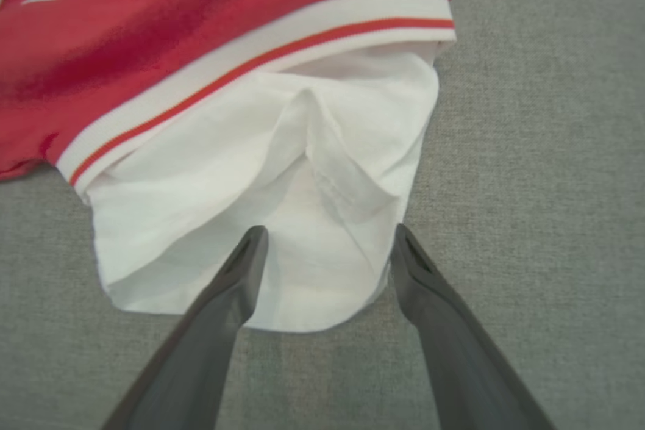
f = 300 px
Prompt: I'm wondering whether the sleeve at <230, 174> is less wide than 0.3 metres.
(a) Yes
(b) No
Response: (a) Yes

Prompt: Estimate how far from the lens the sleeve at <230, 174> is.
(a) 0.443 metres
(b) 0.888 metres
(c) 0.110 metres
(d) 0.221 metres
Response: (c) 0.110 metres

